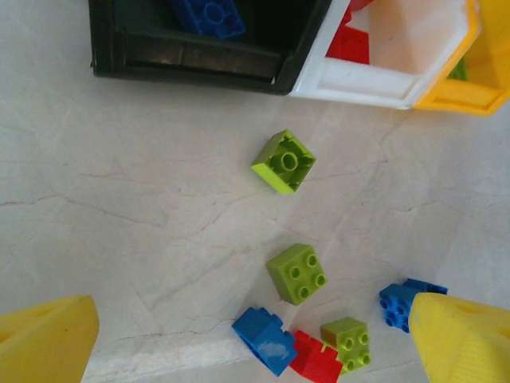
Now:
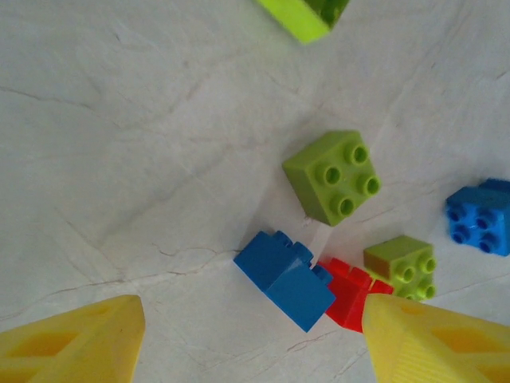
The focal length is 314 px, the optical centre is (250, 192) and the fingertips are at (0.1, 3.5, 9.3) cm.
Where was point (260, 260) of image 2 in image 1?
[248, 325]
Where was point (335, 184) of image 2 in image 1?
[297, 278]
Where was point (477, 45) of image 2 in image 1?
[390, 192]
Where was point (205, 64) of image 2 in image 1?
[224, 204]
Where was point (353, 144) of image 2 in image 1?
[308, 253]
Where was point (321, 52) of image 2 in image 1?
[291, 197]
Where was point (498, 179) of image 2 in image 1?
[415, 279]
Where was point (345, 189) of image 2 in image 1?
[303, 281]
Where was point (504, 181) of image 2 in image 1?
[419, 281]
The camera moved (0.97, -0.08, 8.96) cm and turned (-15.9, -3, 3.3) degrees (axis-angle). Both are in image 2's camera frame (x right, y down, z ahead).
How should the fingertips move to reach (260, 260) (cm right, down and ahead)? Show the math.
In image 1: (248, 325)
Lens distortion: small
Corrected for the turn = (248, 325) rotated by (15.9, 3, -3.3) degrees = (269, 230)
Parallax in y = 230 - 260 = -30 px
Pixels from centre = 230 - 192 = 38 px
Depth = (focal length * move down - pixels from centre * move ahead) / parallax = (314 * (-0.08) - 38 * 8.96) / (-30) = (-25.12 - 340.48) / (-30) = -365.6 / (-30) = 12.2 cm
Right of the camera = (x - centre x) * depth / focal length = (260 - 250) * 12.2 / 314 = 0.4 cm
Down from the camera = (y - centre y) * depth / focal length = (260 - 192) * 12.2 / 314 = 2.6 cm
Offset = (right, down, depth) - fingertips = (0.4, 2.6, 12.2) - (0.1, 3.5, 9.3) = (0.3, -0.9, 2.9) cm
If I closed now, would that point be between the fingertips? no
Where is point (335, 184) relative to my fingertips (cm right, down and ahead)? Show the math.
In image 1: (297, 278)
Lens distortion: small
Corrected for the turn = (297, 278) rotated by (15.9, 3, -3.3) degrees = (314, 186)
Parallax in x = 314 - 335 = -21 px
Pixels from centre = 314 - 250 = 64 px
Depth = (focal length * move right - pixels from centre * move ahead) / parallax = (314 * 0.97 - 64 * 8.96) / (-21) = (304.58 - 573.44) / (-21) = -268.86 / (-21) = 12.8 cm
Right of the camera = (x - centre x) * depth / focal length = (335 - 250) * 12.8 / 314 = 3.5 cm
Down from the camera = (y - centre y) * depth / focal length = (184 - 192) * 12.8 / 314 = -0.3 cm
Offset = (right, down, depth) - fingertips = (3.5, -0.3, 12.8) - (0.1, 3.5, 9.3) = (3.4, -3.8, 3.5) cm
If I closed now, would that point be between the fingertips? no
